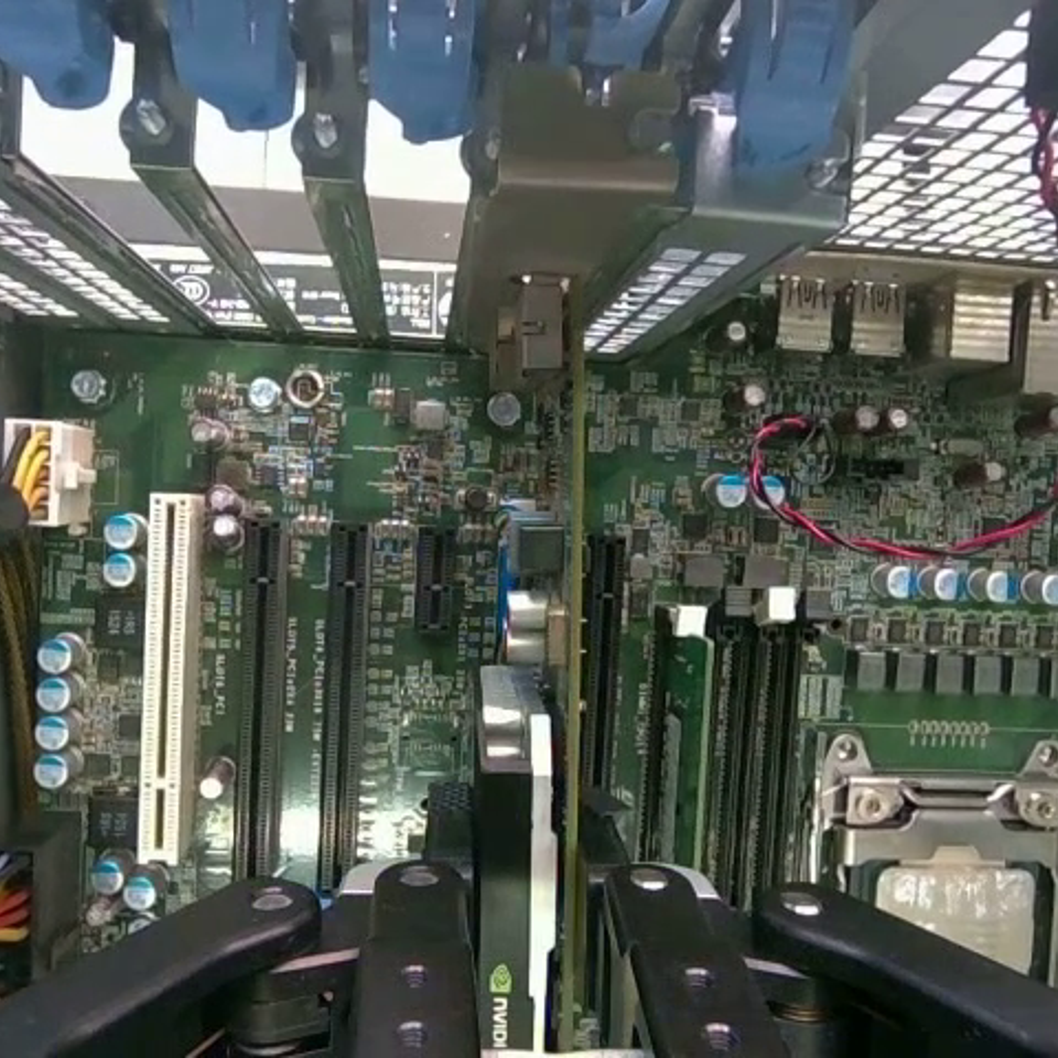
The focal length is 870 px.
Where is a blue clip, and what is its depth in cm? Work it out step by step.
Pixel: (426, 54)
Edge pixels: (371, 71), (474, 71)
Span in pixels = 474 − 371 = 103 px
Actual span ≈ 1.1 cm
Depth = focal length × actual span / span in pixels = 870 × 1.1 / 103 = 9.3 cm
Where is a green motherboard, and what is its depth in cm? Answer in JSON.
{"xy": [369, 474], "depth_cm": 21.3}
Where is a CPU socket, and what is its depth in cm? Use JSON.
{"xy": [955, 847], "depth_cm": 22.1}
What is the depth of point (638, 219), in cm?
11.2
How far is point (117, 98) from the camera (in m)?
0.101
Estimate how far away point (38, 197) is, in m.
0.116
